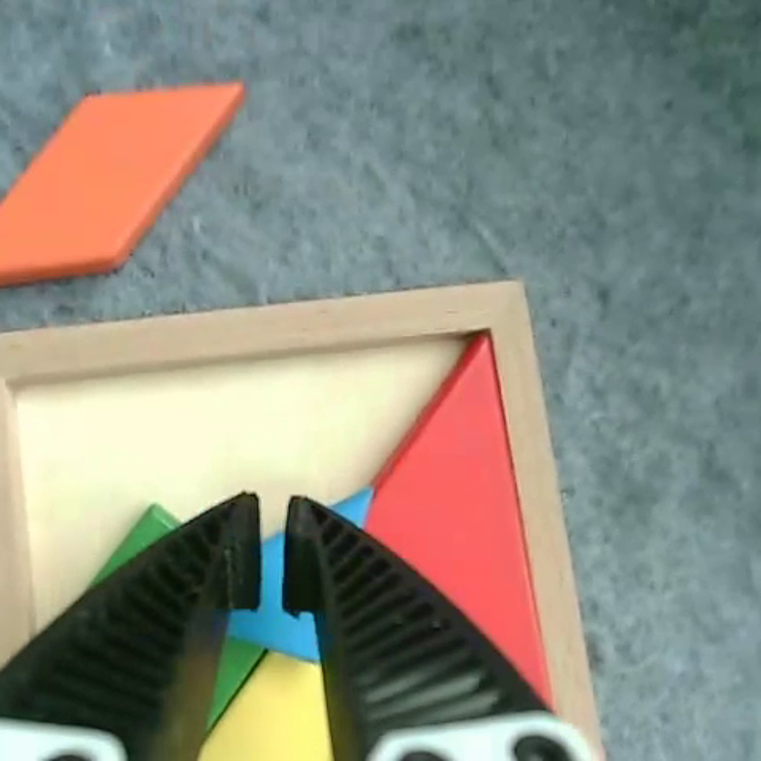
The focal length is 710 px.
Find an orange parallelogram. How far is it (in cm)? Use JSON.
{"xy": [99, 183], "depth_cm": 14.9}
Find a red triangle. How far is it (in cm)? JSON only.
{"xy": [463, 492], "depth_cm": 15.0}
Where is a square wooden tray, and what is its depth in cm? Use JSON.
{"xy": [241, 325], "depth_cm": 14.9}
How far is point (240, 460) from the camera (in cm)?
15.2
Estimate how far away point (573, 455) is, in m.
0.165
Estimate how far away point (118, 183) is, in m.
0.149
